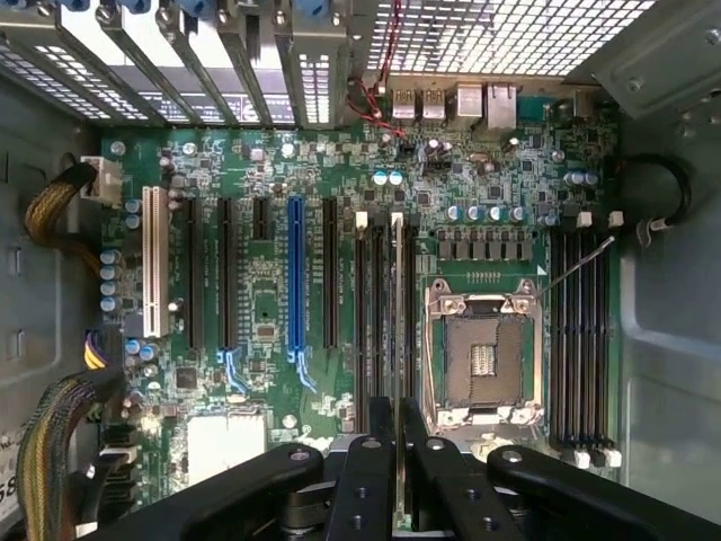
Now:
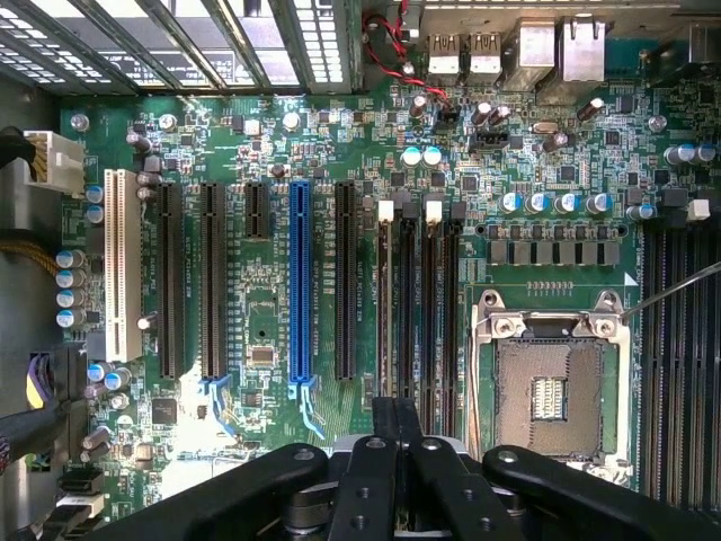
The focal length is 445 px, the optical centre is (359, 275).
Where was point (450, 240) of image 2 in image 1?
[409, 241]
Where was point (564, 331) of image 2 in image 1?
[494, 309]
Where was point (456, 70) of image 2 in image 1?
[413, 115]
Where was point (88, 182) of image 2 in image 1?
[124, 195]
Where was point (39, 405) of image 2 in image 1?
[100, 366]
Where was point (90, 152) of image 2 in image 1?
[126, 172]
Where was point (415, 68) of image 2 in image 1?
[382, 111]
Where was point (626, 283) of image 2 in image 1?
[539, 273]
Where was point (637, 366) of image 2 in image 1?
[547, 334]
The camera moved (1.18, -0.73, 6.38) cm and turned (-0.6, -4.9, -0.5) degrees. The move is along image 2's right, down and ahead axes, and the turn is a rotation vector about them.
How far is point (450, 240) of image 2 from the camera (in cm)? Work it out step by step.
Match in image 1: (409, 241)
Lens distortion: small
Without the rotation = (409, 241) rotated by (0.6, 4.9, 0.5) degrees = (448, 236)
Shift in y = 236 - 240 = -4 px, too small to triangulate
Estimated depth ≈ 20.4 cm
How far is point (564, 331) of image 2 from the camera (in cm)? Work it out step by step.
Match in image 1: (494, 309)
Lens distortion: small
Without the rotation = (494, 309) rotated by (0.6, 4.9, 0.5) degrees = (536, 307)
Shift in x = 536 - 564 = -28 px
Pixels from centre = 536 - 359 = 177 px
Depth = (focal length × move right - pixels from centre × move ahead) / shift = (445 × 1.18 - 177 × 6.38) / (-28) = (525.1 - 1129.26) / (-28) = -604.16 / (-28) = 21.6 cm
